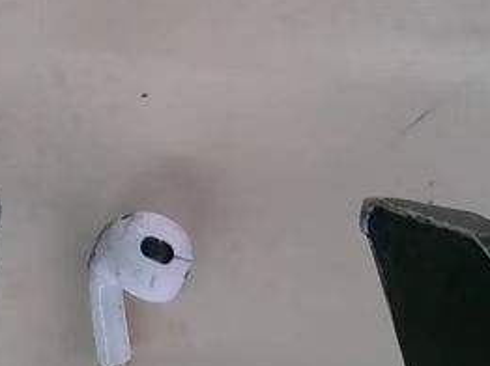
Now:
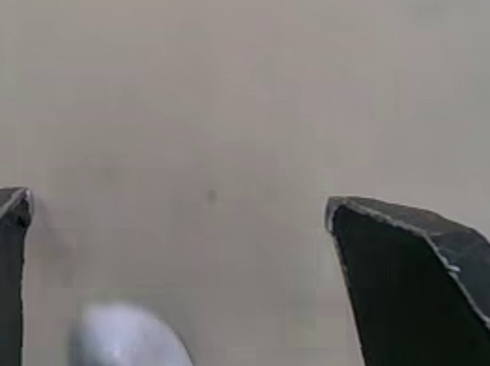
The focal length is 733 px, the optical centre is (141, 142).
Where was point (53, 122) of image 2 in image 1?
[5, 38]
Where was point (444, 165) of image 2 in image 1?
[340, 53]
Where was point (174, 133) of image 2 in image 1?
[111, 38]
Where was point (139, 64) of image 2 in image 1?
out of view
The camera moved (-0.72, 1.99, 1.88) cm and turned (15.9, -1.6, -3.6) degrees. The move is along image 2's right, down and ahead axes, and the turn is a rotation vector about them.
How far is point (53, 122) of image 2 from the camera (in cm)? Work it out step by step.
Match in image 1: (5, 38)
Lens distortion: small
Without the rotation = (5, 38) rotated by (-15.9, 1.6, 3.6) degrees = (27, 235)
Parallax in y = 235 - 122 = 113 px
Pixels from centre = 235 - 142 = 93 px
Depth = (focal length · move down - pixels from centre · move ahead) / parallax = (733 · 1.99 - 93 · 1.88) / 113 = (1458.67 - 174.84) / 113 = 1283.83 / 113 = 11.4 cm
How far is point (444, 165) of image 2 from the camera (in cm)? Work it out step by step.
Match in image 1: (340, 53)
Lens distortion: small
Without the rotation = (340, 53) rotated by (-15.9, 1.6, 3.6) degrees = (363, 271)
Parallax in y = 271 - 165 = 106 px
Pixels from centre = 271 - 142 = 129 px
Depth = (focal length · move down - pixels from centre · move ahead) / parallax = (733 · 1.99 - 129 · 1.88) / 106 = (1458.67 - 242.52) / 106 = 1216.15 / 106 = 11.5 cm
